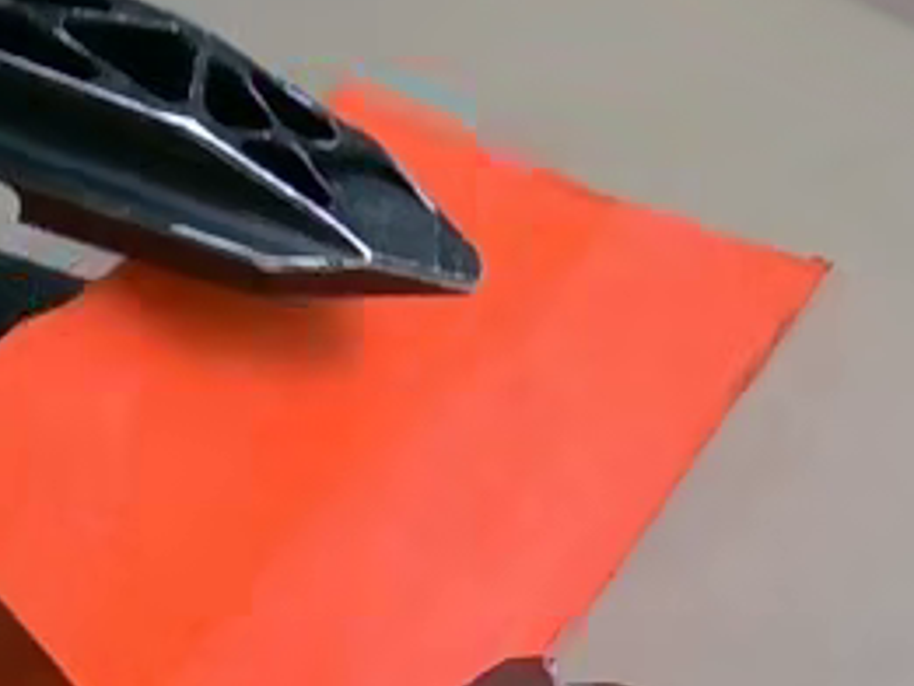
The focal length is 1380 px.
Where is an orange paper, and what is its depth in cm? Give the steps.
Pixel: (253, 523)
Edges: (93, 288), (566, 626)
Span in pixels = √((566 − 93)² + (626 − 288)²) = 581 px
Real span ≈ 7.1 cm
Distance from the camera = focal length × real span / span in pixels = 1380 × 7.1 / 581 = 16.9 cm
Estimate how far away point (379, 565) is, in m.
0.17
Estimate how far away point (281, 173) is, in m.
0.15
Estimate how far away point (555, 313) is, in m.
0.20
